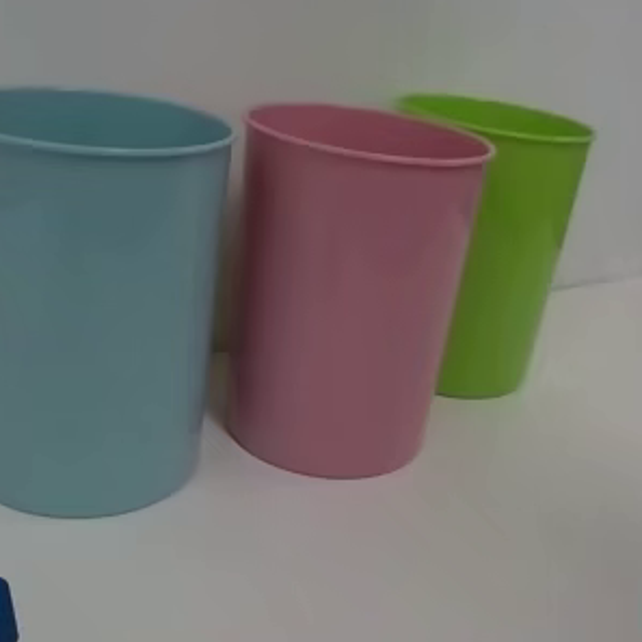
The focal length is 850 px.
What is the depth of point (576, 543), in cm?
53.7
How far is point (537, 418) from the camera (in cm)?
69.5
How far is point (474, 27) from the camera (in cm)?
73.2
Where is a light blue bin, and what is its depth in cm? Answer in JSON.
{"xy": [83, 273], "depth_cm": 43.4}
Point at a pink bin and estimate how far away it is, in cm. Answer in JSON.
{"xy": [353, 253], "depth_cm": 50.9}
